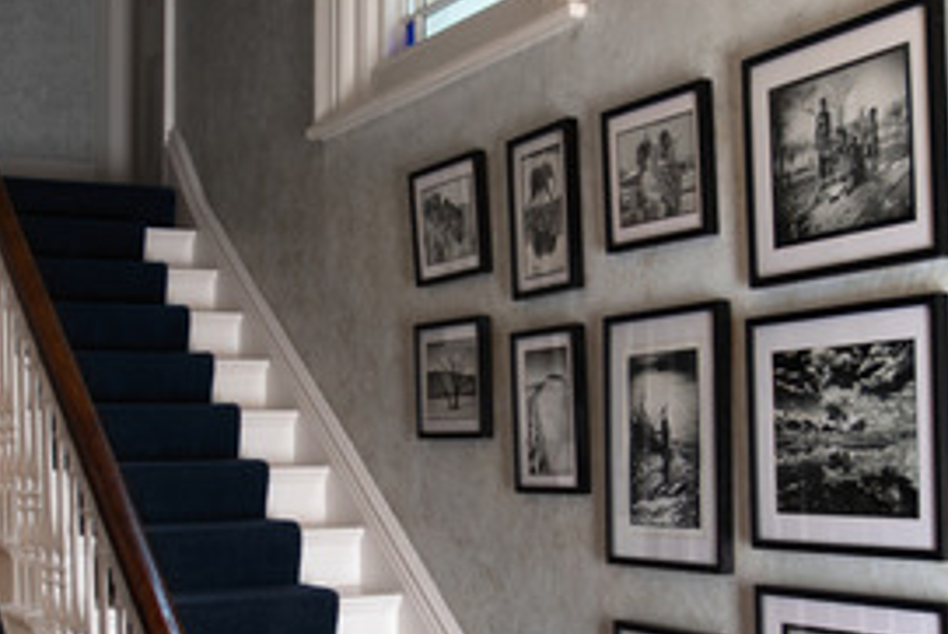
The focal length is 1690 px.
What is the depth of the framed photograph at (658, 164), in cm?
369.5
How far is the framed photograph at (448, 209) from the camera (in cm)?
461.3
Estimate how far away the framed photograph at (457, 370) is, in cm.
460.5
